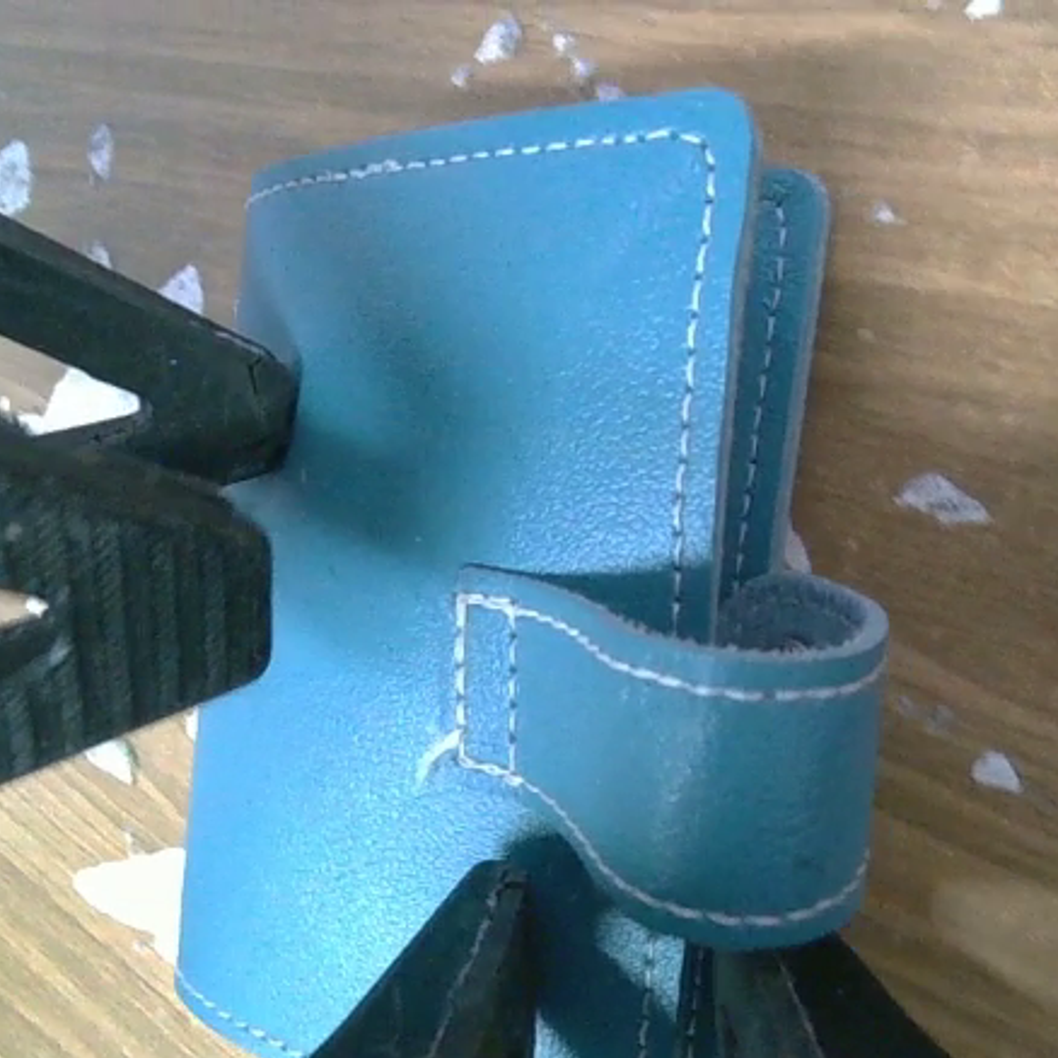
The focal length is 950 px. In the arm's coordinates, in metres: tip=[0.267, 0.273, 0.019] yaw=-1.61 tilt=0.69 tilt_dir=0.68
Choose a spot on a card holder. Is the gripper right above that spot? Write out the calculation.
Card holder: pixel (551, 663)
Spot straight below the gripper: (627, 908)
Gap right in the image ~ 0.002 m
Gap up in the image ~ 0.026 m
Image right, in the arm's axes = (cos(yaw), sin(yaw)) = (cos(-1.61), sin(-1.61)) = (-0.039, -0.999)
Image up, in the arm's axes = (-sin(yaw), cos(yaw)) = (0.999, -0.039)
Move = gap right * image right + gap up * image up = 0.002 * (-0.039, -0.999) + 0.026 * (0.999, -0.039) = (0.026, -0.003) m
Target = tip + move = (0.267, 0.273) + (0.026, -0.003) = (0.293, 0.270) m
Length of the move = sqrt(0.026**2 + (-0.003)**2) = 0.026 m
Lined up (within 0.02 m)? 0.026 >= 0.02, so no
